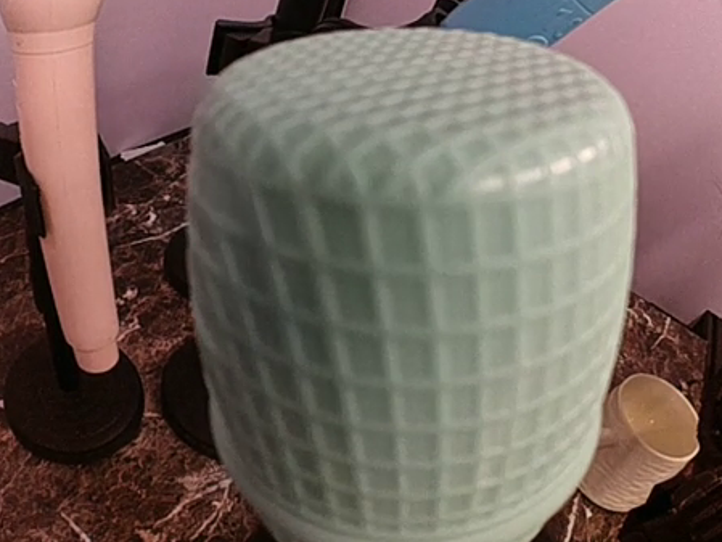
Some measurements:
Q1. What is the true 3D distance from pixel (151, 23) to pixel (0, 45)? Roughly is fine. Say it as you would aloud.
A1. Nineteen centimetres.

Q2. So how far is pixel (143, 520) from pixel (547, 106)? Roughly is fine. Say it as you would aloud.
A2. Nine centimetres.

Q3. Pixel (547, 106) is how far from the camera? Roughly is fine. Say it as you would aloud.
A3. Five centimetres.

Q4. Range to pixel (0, 45)? Roughly is fine. Say it as you would aloud.
A4. Forty centimetres.

Q5. Seen from the camera, which is farther off, pixel (171, 531) or pixel (151, 23)?
A5. Pixel (151, 23).

